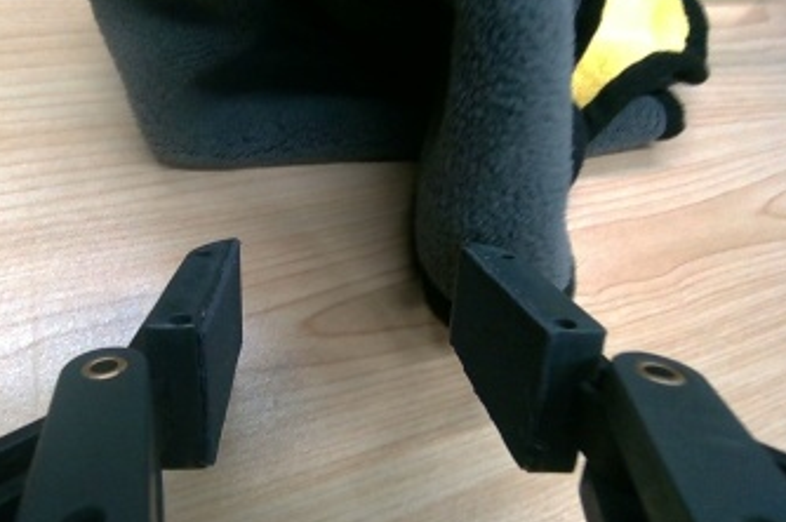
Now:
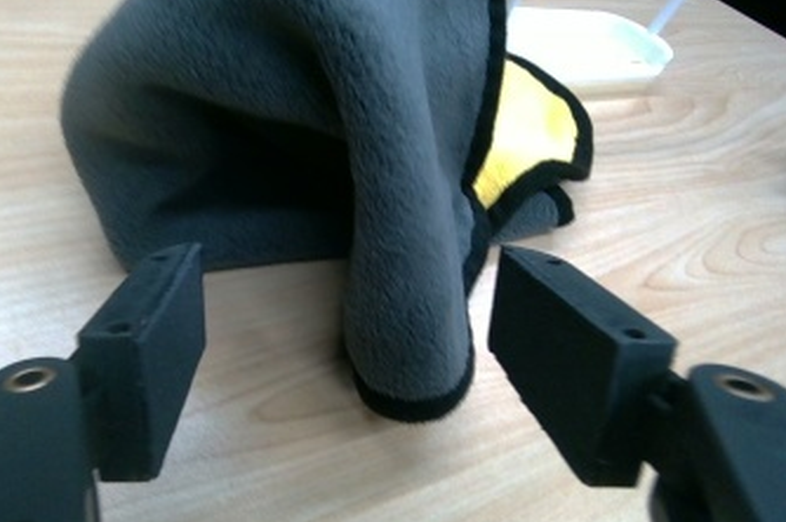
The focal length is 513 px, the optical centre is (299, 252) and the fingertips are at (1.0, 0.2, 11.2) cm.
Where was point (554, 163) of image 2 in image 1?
[670, 55]
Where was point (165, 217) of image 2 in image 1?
[204, 98]
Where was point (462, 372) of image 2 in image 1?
[568, 282]
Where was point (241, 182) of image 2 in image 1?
[294, 58]
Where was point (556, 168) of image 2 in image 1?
[673, 61]
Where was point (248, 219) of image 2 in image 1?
[302, 106]
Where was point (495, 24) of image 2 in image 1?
out of view
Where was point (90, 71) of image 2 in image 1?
out of view
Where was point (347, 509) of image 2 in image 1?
[412, 439]
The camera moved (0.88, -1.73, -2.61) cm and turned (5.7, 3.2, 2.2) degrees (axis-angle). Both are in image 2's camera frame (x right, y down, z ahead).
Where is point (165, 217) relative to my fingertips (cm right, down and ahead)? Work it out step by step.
Match in image 1: (204, 98)
Lens distortion: small
Without the rotation = (204, 98) rotated by (-5.7, -3.2, -2.2) degrees = (172, 155)
Disparity in y = 155 - 217 = -62 px
Pixels from centre = 155 - 252 = -97 px
Depth = (focal length * move down - pixels from centre * move ahead) / disparity = (513 * (-1.73) - (-97) * (-2.61)) / (-62) = (-887.49 - 253.17) / (-62) = -1140.66 / (-62) = 18.4 cm
Right of the camera = (x - centre x) * depth / focal length = (165 - 299) * 18.4 / 513 = -4.8 cm
Down from the camera = (y - centre y) * depth / focal length = (217 - 252) * 18.4 / 513 = -1.3 cm
Offset = (right, down, depth) - fingertips = (-4.8, -1.3, 18.4) - (1.0, 0.2, 11.2) = (-5.8, -1.5, 7.2) cm
Between the fingers? no
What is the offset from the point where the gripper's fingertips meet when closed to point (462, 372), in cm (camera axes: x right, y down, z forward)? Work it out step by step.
Match in image 1: (568, 282)
Lens distortion: small
Without the rotation = (568, 282) rotated by (-5.7, -3.2, -2.2) degrees = (537, 322)
Disparity in x = 537 - 462 = 75 px
Pixels from centre = 537 - 299 = 238 px
Depth = (focal length * move right - pixels from centre * move ahead) / disparity = (513 * 0.88 - 238 * (-2.61)) / 75 = (451.44 - (-621.18)) / 75 = 1072.62 / 75 = 14.3 cm
Right of the camera = (x - centre x) * depth / focal length = (462 - 299) * 14.3 / 513 = 4.5 cm
Down from the camera = (y - centre y) * depth / focal length = (372 - 252) * 14.3 / 513 = 3.3 cm
Offset = (right, down, depth) - fingertips = (4.5, 3.3, 14.3) - (1.0, 0.2, 11.2) = (3.5, 3.1, 3.1) cm
Between the fingers? no
